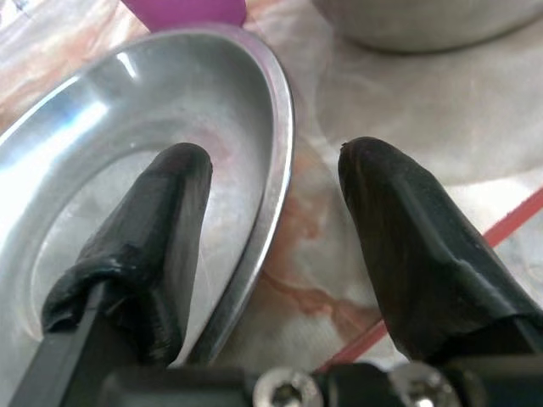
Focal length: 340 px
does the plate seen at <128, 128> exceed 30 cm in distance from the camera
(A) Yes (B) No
B
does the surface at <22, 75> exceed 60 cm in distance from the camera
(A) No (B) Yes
A
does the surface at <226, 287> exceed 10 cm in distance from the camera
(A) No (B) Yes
A
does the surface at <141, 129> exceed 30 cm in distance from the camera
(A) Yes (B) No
B
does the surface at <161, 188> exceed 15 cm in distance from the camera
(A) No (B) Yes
A
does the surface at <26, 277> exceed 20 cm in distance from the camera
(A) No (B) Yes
A
